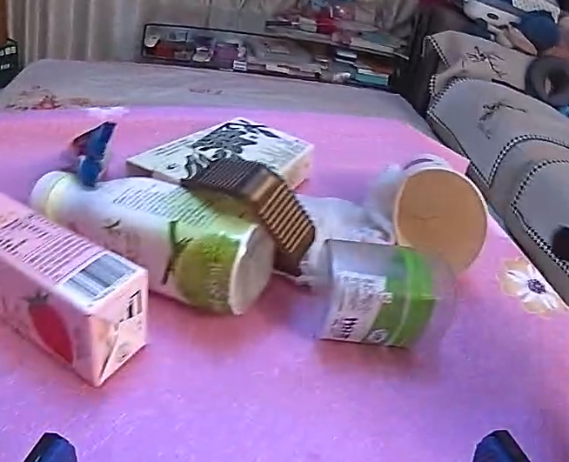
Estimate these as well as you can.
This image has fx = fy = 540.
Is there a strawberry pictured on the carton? Yes, the pink carton has a strawberry on it.
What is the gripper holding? The gripper isn't holding anything.
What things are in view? Pink carton, white-and-green bottle, clear container, paper cup, brown ridged item, patterned box, sofa, shelf
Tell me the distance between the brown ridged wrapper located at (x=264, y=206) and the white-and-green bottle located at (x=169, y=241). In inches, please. 2
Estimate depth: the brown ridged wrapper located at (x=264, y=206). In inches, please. 11
